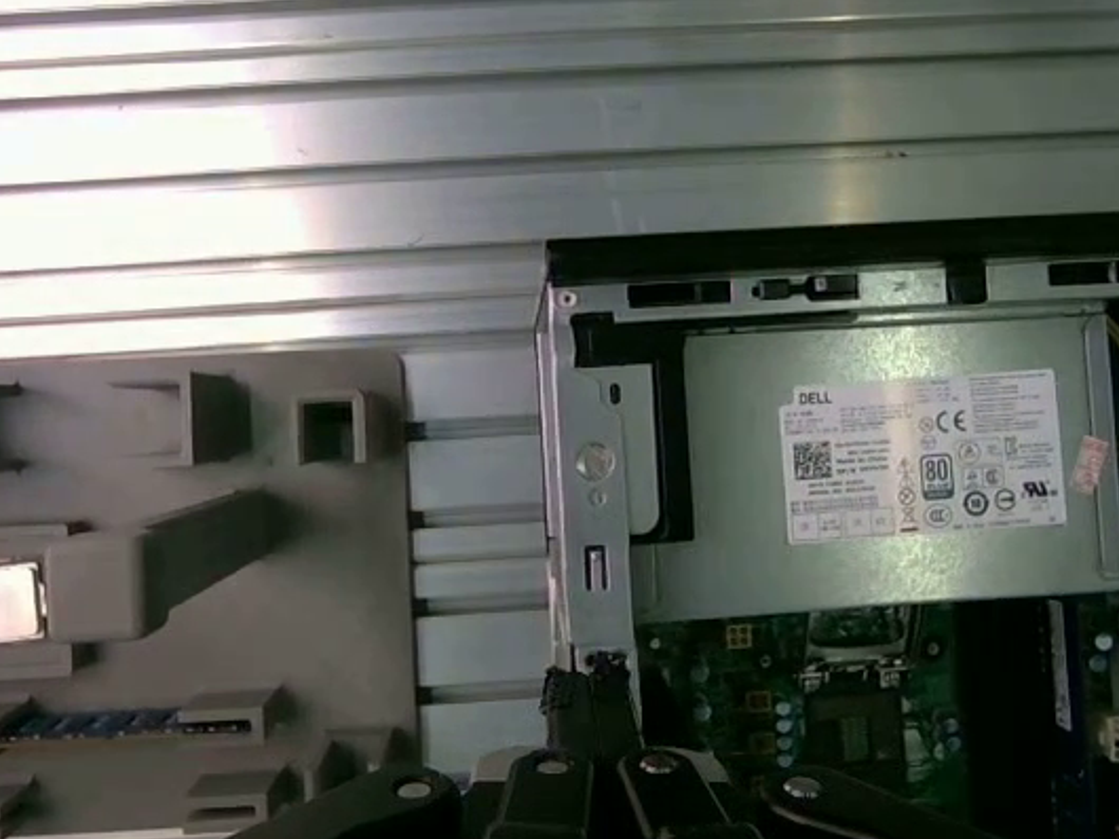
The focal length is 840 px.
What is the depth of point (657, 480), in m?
0.213
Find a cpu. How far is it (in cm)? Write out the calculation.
Location: (5, 601)
Endpoints: (1, 566), (9, 644)
Span in the image = sqrt((9 - 1)**2 + (644 - 566)**2) = 78 px
Real span ~ 3.3 cm
Distance = focal length * real span / span in the image = 840 * 3.3 / 78 = 35.5 cm
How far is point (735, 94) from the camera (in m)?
0.391
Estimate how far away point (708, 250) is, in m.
0.215
